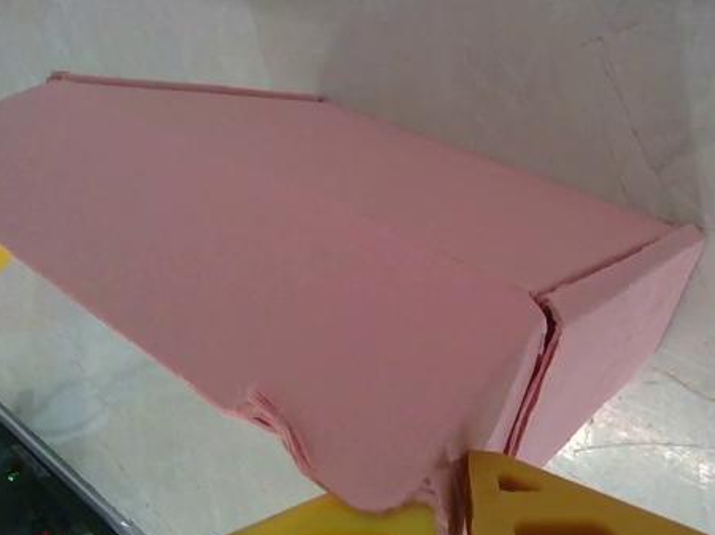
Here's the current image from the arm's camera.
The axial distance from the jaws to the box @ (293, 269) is 1.2in.
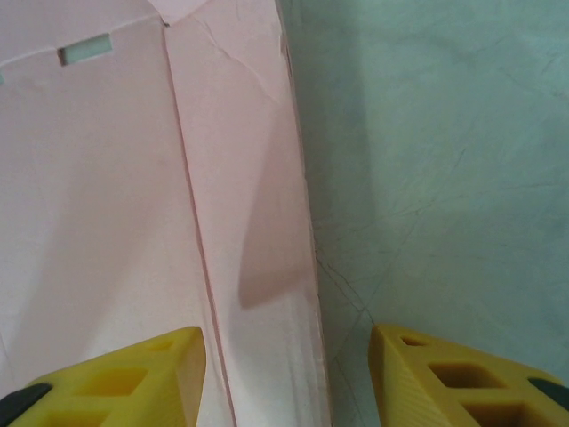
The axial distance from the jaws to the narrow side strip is 0.7in.
